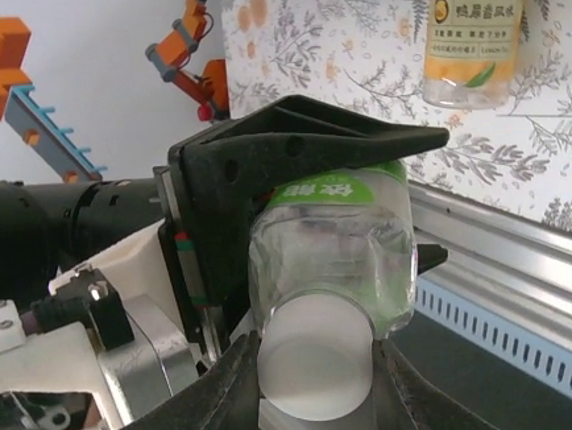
Prompt: Please estimate how far the green label lies ahead of the gripper tips along its pointing axis.
1) 17.9 centimetres
2) 6.1 centimetres
3) 10.5 centimetres
Response: 2

Prompt: For this image, determine the depth of the small round white cap.
1) 13.5 centimetres
2) 7.0 centimetres
3) 26.0 centimetres
4) 3.6 centimetres
Response: 1

Prompt: From the jaws, how far left or right is the small round white cap in centimeters?
Response: left 0.1 centimetres

